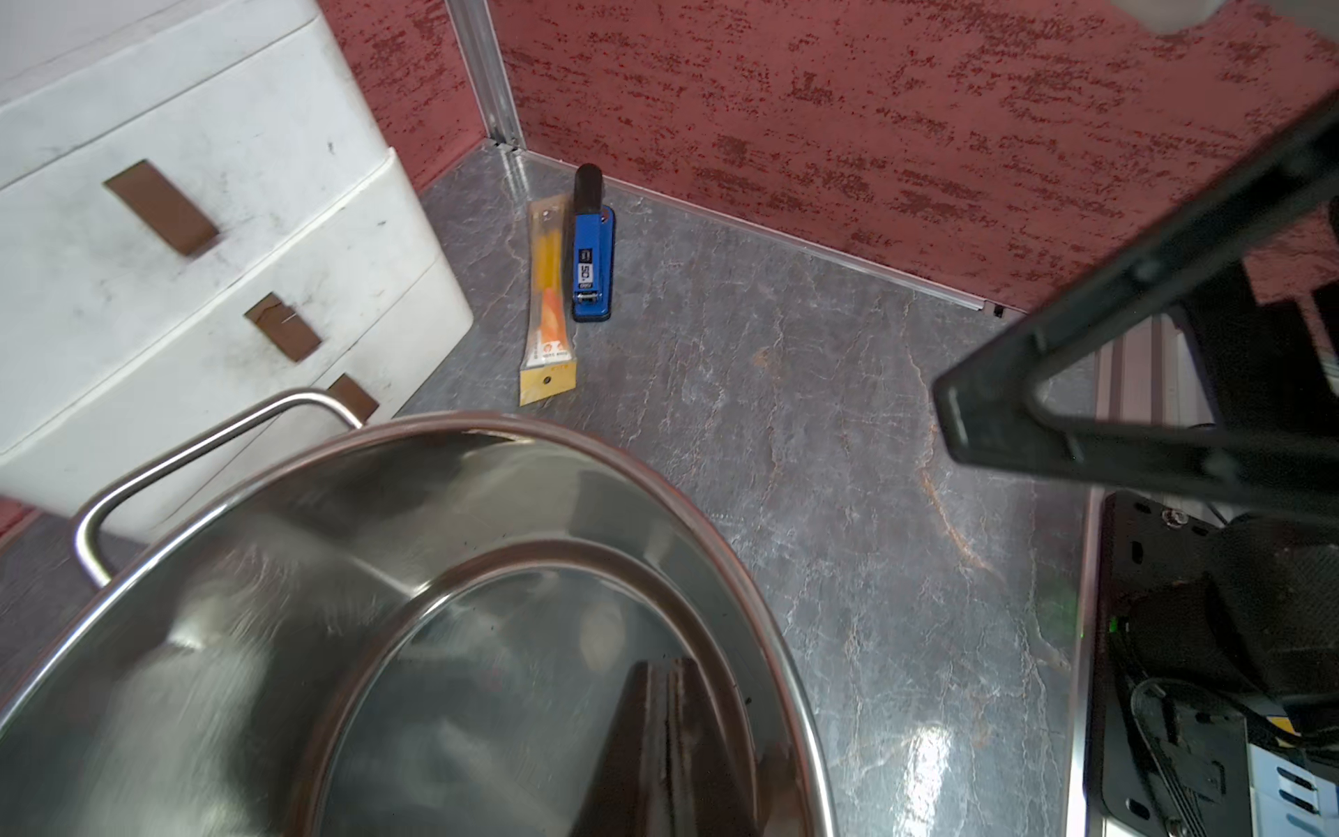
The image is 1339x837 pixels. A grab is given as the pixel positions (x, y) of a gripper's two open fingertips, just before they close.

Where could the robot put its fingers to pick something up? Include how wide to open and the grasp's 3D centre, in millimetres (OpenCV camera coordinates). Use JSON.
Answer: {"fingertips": [[566, 245], [616, 245]], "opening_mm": 51, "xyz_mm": [-73, -159, 470]}

